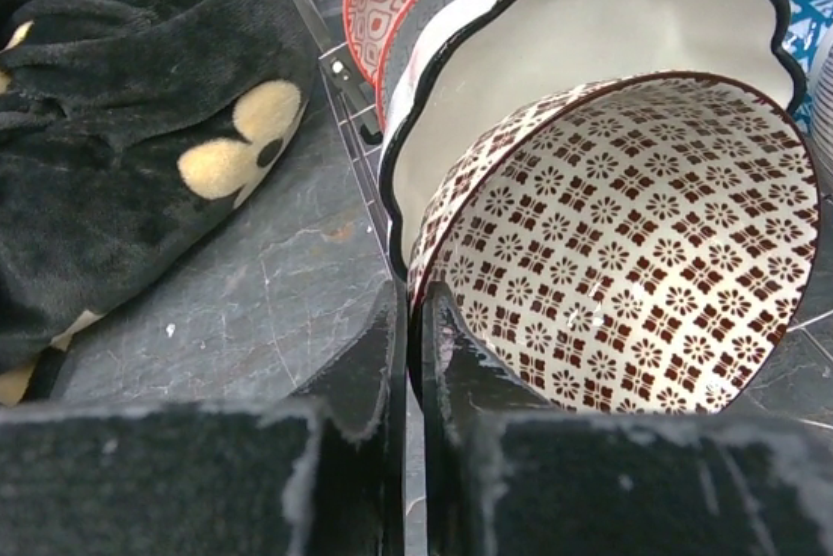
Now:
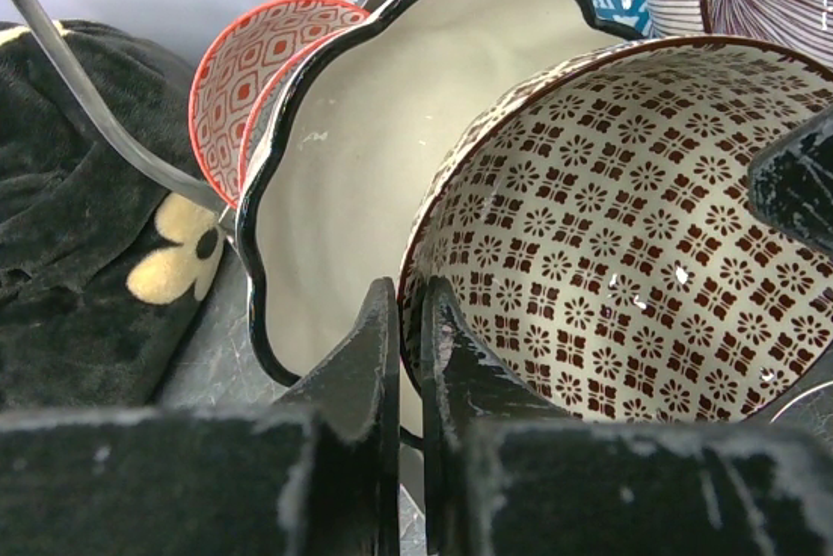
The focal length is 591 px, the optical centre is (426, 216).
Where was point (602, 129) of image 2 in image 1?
moved
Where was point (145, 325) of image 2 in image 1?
[179, 214]
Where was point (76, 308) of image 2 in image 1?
[109, 168]
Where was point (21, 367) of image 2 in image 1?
[26, 210]
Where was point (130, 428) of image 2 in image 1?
on the gripper
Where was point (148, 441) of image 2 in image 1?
on the gripper
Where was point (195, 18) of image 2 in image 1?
out of view
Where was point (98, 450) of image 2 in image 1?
on the gripper
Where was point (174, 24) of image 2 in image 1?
out of view
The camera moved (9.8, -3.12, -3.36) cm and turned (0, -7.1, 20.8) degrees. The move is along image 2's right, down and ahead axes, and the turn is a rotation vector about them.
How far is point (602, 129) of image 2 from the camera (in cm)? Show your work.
Match in image 1: it moved, so can't triangulate
Estimated depth ≈ 16.1 cm
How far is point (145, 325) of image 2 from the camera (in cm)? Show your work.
Match in image 1: (179, 214)
Lens distortion: small
Without the rotation = (179, 214) rotated by (0, 7.1, -20.8) degrees = (274, 285)
Shift in x = 274 - 145 = 129 px
Pixels from centre = 274 - 426 = -152 px
Depth = (focal length · move right - pixels from centre · move ahead) / shift = (591 · 9.8 - (-152) · (-3.36)) / 129 = (5791.8 - 510.72) / 129 = 5281.08 / 129 = 40.9 cm
